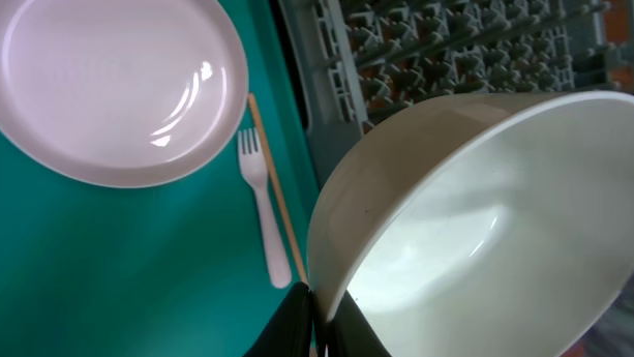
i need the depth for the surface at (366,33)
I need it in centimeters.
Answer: 34.8 centimeters
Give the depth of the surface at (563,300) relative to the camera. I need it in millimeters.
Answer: 135 millimeters
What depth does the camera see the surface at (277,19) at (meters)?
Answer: 0.310 meters
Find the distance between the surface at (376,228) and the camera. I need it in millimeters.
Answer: 71 millimeters
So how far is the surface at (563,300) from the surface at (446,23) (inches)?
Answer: 14.5 inches
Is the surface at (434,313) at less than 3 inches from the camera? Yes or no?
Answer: no
